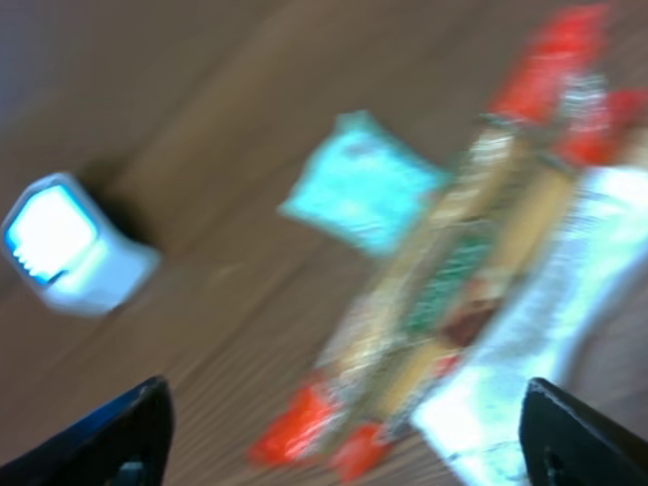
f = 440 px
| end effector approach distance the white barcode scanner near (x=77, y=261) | 30.1 cm |
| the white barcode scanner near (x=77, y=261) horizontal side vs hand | left |
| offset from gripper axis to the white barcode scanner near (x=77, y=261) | 26.1 cm left and 12.1 cm down |
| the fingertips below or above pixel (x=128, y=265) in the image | below |
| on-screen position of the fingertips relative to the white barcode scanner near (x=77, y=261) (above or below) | below |
